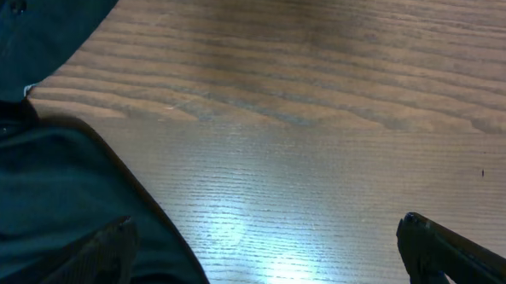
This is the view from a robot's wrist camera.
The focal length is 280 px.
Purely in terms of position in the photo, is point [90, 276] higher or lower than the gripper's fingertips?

Lower

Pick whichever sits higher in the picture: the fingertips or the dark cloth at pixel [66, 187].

The dark cloth at pixel [66, 187]

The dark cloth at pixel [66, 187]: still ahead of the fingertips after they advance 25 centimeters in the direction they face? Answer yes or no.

No

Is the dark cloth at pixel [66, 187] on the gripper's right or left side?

Left

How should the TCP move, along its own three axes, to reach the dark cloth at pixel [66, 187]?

Left by 16.5 centimeters; down by 6.8 centimeters; forward by 11.0 centimeters

